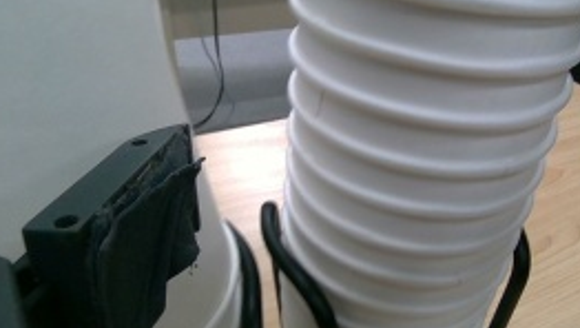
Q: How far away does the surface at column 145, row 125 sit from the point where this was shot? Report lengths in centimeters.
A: Approximately 9.8 cm
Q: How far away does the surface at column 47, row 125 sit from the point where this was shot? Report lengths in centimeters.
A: Approximately 9.6 cm
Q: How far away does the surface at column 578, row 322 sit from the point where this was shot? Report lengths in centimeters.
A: Approximately 29.0 cm
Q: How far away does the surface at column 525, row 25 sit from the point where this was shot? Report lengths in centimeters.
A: Approximately 10.3 cm
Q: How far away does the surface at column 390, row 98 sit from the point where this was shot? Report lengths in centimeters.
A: Approximately 11.7 cm
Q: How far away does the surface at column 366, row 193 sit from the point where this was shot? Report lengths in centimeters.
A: Approximately 13.5 cm
